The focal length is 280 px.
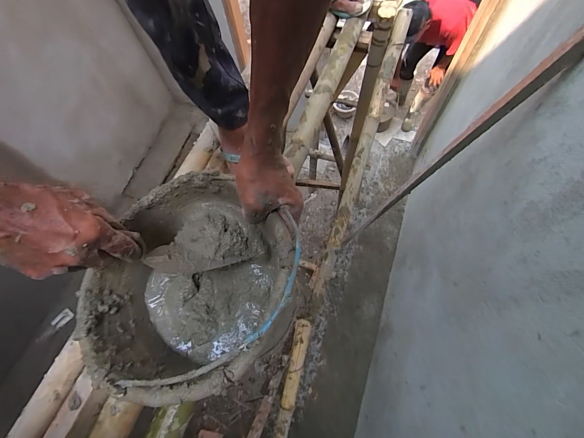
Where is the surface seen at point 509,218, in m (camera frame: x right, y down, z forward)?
(0.642, -0.003, 0.842)

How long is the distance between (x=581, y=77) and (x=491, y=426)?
0.867 metres

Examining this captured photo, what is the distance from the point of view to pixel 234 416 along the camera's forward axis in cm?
218.3

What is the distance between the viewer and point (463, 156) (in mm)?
1393

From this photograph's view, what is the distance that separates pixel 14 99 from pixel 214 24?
2050 millimetres

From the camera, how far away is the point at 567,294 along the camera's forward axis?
0.551 meters

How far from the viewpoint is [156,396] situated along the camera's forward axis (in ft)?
0.965

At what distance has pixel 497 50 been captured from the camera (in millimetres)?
1364

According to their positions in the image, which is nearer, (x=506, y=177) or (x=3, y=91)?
(x=506, y=177)

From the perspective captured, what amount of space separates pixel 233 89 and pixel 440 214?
1.343 meters

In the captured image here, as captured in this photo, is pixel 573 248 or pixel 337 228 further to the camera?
pixel 337 228

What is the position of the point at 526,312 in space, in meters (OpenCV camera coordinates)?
(0.538, 0.213, 0.652)

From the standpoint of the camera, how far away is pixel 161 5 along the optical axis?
15.23 inches

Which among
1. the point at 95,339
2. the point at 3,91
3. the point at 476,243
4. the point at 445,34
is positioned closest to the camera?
the point at 95,339

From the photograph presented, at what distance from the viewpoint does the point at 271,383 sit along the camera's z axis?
0.950 meters

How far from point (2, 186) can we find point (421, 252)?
1.773m

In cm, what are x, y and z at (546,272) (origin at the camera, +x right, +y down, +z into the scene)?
(55.3, 11.7, 61.9)

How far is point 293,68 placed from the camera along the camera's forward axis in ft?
0.955

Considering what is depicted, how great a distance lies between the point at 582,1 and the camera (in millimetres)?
793

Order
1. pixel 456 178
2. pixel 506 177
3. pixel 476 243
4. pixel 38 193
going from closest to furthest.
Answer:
pixel 38 193 → pixel 506 177 → pixel 476 243 → pixel 456 178

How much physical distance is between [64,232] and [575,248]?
839mm

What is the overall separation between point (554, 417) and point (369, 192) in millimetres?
2383
